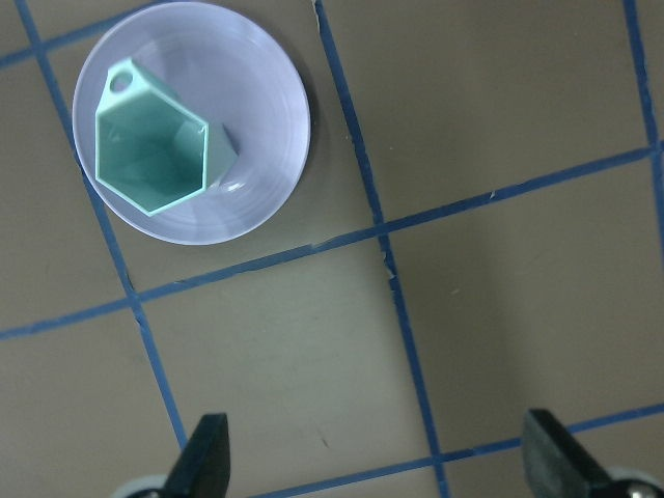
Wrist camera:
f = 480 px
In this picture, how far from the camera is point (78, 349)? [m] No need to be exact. Measured from the camera, point (78, 349) is 0.47 metres away.
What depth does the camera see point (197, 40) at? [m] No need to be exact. In camera coordinates, point (197, 40) has a depth of 0.41 metres.
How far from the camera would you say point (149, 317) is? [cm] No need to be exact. Looking through the camera, point (149, 317) is about 46 centimetres away.
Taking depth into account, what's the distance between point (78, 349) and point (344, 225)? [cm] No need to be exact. The distance separating point (78, 349) and point (344, 225) is roughly 29 centimetres.
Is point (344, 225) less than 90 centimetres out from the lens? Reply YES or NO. YES.
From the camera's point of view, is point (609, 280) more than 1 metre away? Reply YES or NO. NO.
